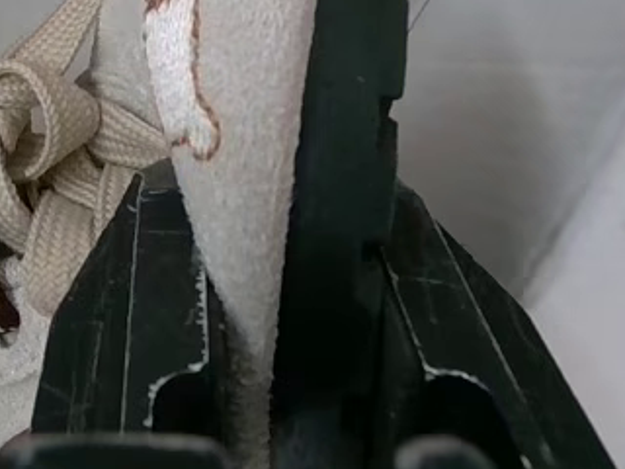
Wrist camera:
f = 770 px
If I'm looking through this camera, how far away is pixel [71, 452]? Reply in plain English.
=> It's roughly 2.3 inches from the lens.
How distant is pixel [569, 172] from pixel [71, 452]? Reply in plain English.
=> Straight line: 3.3 inches.
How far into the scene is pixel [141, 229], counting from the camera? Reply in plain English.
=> Looks like 2.8 inches.
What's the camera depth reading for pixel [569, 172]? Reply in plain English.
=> The depth is 4.6 inches.
